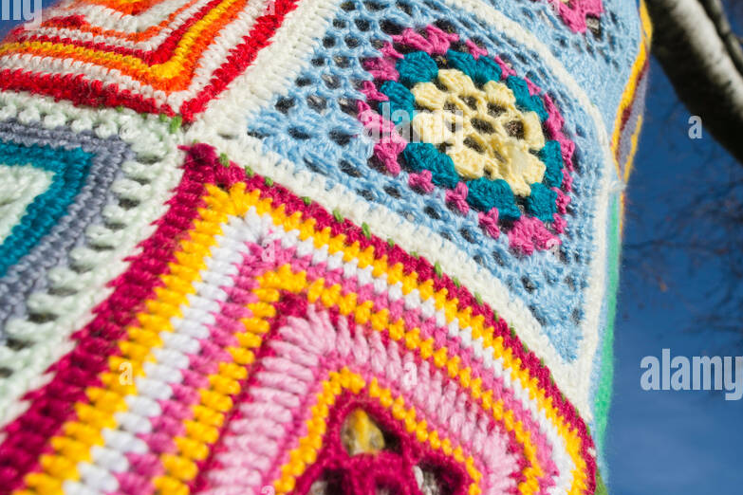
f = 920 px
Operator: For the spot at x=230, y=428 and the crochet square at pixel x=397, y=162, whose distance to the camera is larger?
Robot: Probably the crochet square at pixel x=397, y=162.
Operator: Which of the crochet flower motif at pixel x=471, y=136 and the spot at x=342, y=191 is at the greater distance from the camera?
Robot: That would be the crochet flower motif at pixel x=471, y=136.
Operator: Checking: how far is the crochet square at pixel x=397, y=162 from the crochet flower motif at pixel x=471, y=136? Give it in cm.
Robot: The distance is about 3.9 cm.
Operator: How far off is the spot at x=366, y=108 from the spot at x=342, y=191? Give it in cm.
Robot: 3.8 cm or so.
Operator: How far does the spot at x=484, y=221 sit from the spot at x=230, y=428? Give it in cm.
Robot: That's roughly 12.1 cm.
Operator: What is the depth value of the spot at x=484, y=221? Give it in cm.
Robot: 31.1 cm or so.
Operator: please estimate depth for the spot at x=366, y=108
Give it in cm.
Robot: Looks like 30.7 cm.
